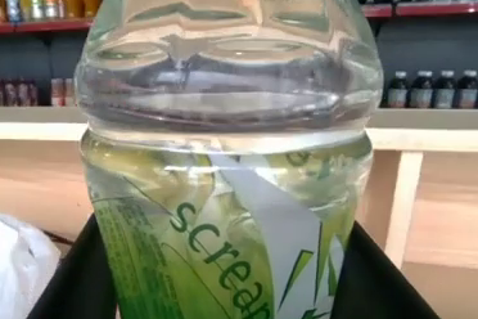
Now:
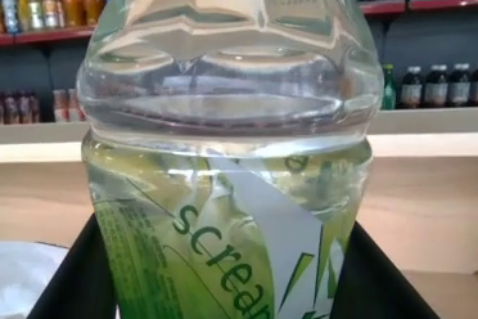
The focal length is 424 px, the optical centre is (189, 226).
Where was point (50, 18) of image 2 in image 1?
[50, 9]
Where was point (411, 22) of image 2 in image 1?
[403, 27]
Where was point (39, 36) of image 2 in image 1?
[39, 26]
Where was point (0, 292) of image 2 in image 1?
out of view
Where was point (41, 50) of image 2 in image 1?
[42, 39]
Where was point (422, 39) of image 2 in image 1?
[410, 44]
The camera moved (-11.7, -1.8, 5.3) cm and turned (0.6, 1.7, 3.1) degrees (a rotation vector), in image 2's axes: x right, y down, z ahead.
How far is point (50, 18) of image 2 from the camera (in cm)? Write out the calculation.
Match in image 1: (50, 9)
Lens distortion: small
With the camera's turn undone = (50, 9) rotated by (-0.6, -1.7, -3.1) degrees = (25, 20)
Parallax in x = 25 - 50 = -25 px
Pixels from centre = 25 - 189 = -164 px
Depth = (focal length × move right - pixels from centre × move ahead) / parallax = (424 × (-11.7) - (-164) × 5.3) / (-25) = (-4960.8 - (-869.2)) / (-25) = -4091.6 / (-25) = 163.7 cm
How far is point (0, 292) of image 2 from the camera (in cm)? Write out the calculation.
Match in image 1: out of view, so can't triangulate
Depth by eye ≈ 37.0 cm
